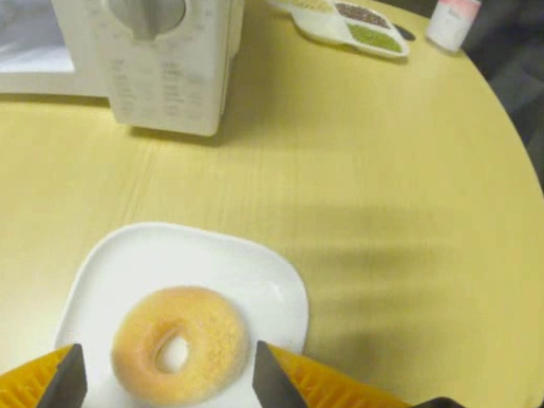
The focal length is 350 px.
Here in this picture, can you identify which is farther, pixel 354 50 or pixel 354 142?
pixel 354 50

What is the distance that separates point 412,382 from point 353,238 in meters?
0.126

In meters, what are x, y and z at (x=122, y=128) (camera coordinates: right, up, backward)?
(-0.118, 0.072, -0.245)

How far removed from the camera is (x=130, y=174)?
0.738ft

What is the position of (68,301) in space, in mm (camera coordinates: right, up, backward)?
(-117, -67, -163)

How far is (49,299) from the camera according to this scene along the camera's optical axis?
167 millimetres

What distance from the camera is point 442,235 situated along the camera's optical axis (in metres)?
0.252

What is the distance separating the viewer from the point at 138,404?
146 millimetres

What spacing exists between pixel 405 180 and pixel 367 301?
0.399 ft

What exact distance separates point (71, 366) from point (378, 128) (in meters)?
0.307

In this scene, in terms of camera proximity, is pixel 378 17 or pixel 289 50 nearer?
pixel 289 50

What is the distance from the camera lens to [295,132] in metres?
0.274

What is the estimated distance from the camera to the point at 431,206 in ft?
0.865

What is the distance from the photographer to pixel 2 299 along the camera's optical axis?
0.157m

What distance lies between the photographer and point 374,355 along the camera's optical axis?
19.4 centimetres

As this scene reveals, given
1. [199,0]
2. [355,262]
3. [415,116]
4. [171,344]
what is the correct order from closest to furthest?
[199,0], [171,344], [355,262], [415,116]

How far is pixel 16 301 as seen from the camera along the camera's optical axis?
15.9 cm

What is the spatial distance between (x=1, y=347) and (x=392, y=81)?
17.89 inches

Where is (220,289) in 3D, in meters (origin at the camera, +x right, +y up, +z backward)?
(-0.029, -0.057, -0.192)

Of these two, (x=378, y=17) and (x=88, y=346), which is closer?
(x=88, y=346)

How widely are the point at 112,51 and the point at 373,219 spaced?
0.722 ft

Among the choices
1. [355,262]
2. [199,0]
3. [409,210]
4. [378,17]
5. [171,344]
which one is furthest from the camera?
[378,17]

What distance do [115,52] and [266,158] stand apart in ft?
0.455
